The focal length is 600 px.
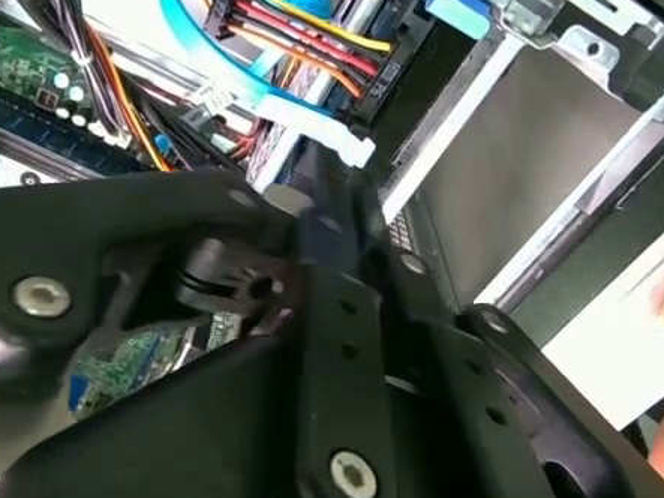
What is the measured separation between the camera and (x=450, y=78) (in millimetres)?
170

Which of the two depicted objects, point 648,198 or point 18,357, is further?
point 648,198

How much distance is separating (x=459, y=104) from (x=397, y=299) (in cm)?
8.2

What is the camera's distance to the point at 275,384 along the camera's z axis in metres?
0.08

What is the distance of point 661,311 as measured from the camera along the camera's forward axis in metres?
0.41

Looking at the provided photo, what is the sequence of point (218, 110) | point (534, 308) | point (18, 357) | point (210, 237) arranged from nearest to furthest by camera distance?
point (18, 357) → point (210, 237) → point (534, 308) → point (218, 110)

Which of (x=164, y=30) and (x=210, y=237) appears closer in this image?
(x=210, y=237)

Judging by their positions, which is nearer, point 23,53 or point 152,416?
point 152,416

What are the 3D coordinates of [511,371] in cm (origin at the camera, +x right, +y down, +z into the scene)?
(3.3, 2.3, 11.3)

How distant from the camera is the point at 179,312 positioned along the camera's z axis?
0.11m

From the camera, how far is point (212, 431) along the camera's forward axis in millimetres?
72

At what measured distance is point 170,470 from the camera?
2.55 inches

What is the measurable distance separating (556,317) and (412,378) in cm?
10.8

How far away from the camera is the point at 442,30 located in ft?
0.53

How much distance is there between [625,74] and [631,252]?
0.168 feet

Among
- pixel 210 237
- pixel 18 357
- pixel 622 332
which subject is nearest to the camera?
pixel 18 357

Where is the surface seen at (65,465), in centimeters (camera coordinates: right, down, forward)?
(-2.7, 2.2, 5.9)

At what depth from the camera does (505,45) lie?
163mm

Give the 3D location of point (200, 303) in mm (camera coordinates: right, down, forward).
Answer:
(-24, 10, 108)

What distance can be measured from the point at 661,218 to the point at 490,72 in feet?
0.20

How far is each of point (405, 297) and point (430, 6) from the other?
0.08m

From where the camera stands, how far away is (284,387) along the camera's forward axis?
0.266ft
